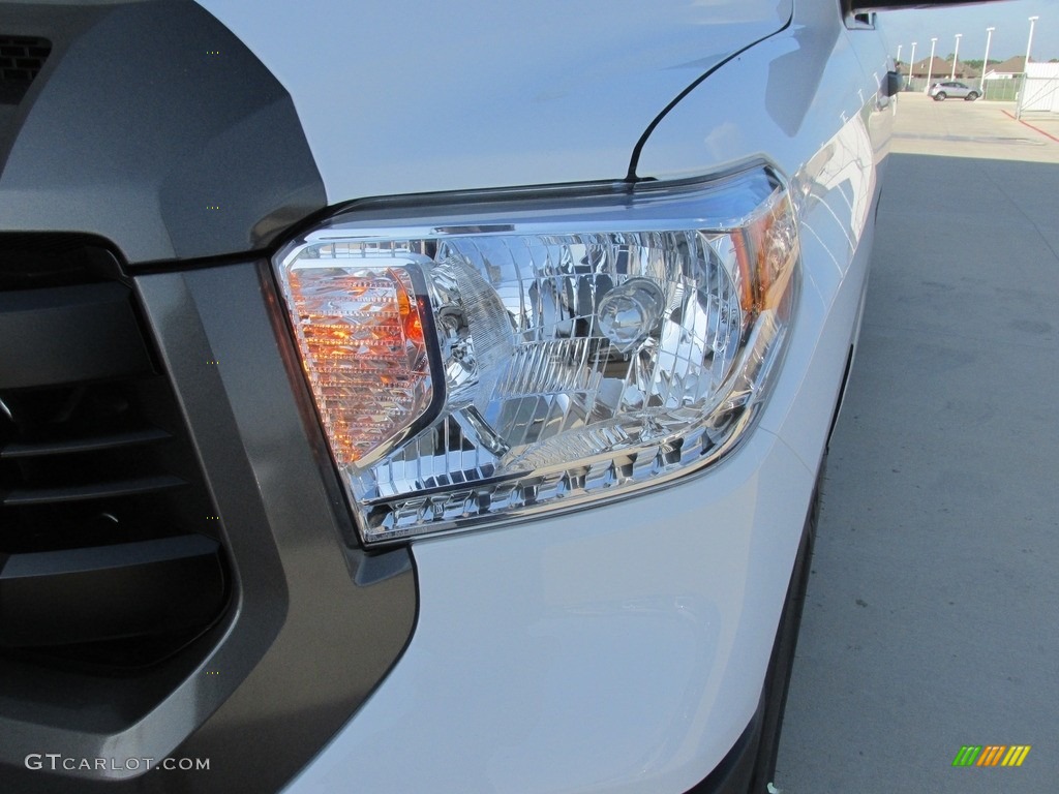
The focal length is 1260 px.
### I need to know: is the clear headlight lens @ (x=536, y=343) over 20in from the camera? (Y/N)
Y.

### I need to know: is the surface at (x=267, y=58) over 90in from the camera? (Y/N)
N.

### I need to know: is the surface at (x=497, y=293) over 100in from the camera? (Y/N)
N.

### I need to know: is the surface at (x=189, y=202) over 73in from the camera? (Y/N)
N.

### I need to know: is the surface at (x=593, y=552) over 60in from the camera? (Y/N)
N.

